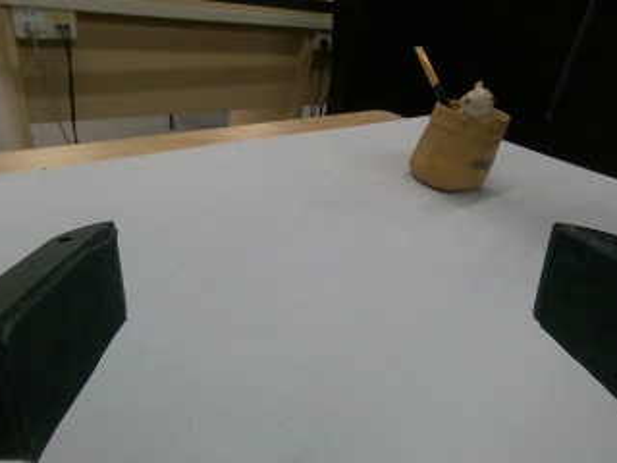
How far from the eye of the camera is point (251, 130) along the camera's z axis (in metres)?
0.577

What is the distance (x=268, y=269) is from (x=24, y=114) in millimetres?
1429

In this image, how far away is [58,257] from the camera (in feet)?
0.234

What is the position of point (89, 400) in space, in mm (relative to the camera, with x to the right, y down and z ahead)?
(-93, 72, 172)

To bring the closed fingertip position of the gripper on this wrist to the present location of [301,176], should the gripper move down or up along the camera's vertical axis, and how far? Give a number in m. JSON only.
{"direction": "up", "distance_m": 0.056}

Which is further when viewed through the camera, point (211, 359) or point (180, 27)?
point (180, 27)

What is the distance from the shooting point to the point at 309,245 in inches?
12.06

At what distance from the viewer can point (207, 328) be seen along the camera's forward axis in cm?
21.9

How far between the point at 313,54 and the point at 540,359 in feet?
6.252

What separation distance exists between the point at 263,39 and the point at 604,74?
1257 mm

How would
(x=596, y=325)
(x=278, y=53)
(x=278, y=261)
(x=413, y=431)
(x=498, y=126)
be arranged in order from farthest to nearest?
(x=278, y=53)
(x=498, y=126)
(x=278, y=261)
(x=413, y=431)
(x=596, y=325)

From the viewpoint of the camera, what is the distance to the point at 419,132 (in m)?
0.610

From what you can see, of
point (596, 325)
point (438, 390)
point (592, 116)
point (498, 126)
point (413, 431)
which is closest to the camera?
point (596, 325)

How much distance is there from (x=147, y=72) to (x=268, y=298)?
4.986 feet

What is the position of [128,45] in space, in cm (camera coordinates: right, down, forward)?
(-62.8, -64.8, 141.6)

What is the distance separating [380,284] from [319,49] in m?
1.858

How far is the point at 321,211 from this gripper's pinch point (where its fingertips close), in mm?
244

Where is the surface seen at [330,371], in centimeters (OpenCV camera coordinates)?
(1.1, 7.0, 20.9)

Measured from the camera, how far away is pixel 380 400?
0.654 ft

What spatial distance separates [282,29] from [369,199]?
1.644 m

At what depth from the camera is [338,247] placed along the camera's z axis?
309mm

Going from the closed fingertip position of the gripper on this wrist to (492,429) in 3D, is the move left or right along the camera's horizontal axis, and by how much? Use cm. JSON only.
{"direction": "right", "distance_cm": 8.1}

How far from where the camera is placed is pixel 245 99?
6.072ft

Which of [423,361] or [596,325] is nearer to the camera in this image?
[596,325]

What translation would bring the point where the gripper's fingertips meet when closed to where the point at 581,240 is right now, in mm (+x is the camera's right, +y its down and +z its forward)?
(51, 0, -26)

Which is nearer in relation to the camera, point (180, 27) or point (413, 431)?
point (413, 431)

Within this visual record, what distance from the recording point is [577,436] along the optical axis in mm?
201
